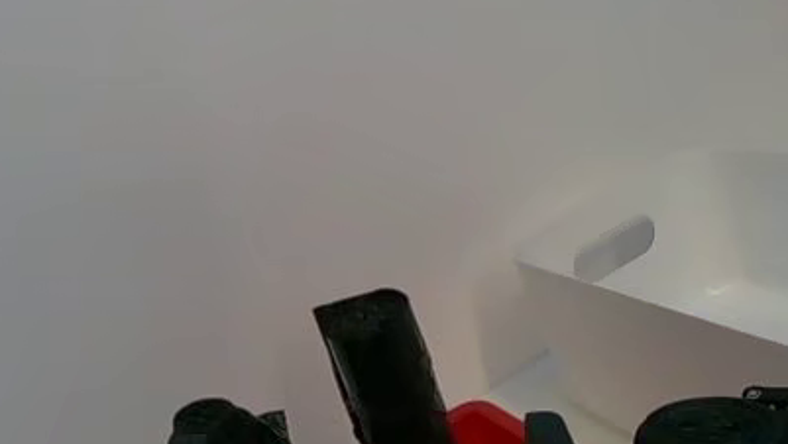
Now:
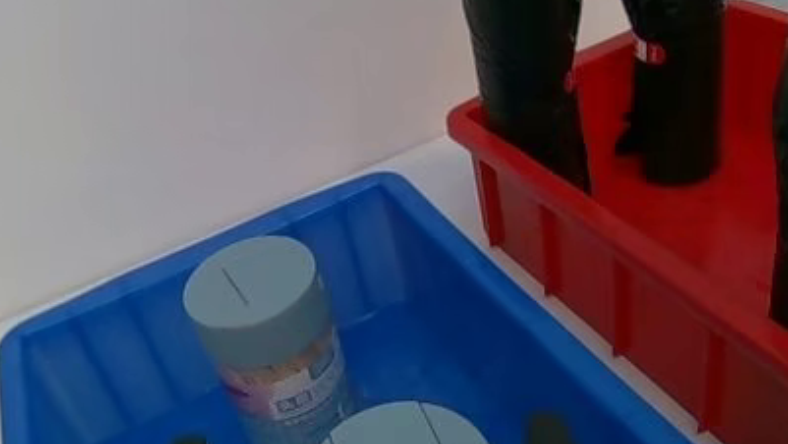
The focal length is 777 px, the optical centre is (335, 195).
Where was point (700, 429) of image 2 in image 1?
out of view
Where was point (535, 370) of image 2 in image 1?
out of view
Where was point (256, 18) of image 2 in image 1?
out of view
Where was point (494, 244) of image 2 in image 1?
out of view
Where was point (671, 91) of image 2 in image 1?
out of view
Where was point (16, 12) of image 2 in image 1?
out of view
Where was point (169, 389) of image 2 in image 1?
out of view
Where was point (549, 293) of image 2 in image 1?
out of view
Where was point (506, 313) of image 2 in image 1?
out of view
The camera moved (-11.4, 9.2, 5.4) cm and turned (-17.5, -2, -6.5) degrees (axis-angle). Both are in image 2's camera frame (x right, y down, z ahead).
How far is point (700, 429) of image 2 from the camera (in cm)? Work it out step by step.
In image 1: out of view, so can't triangulate
Estimated depth ≈ 27.3 cm
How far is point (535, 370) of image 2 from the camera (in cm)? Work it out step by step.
In image 1: out of view, so can't triangulate
Estimated depth ≈ 24.8 cm
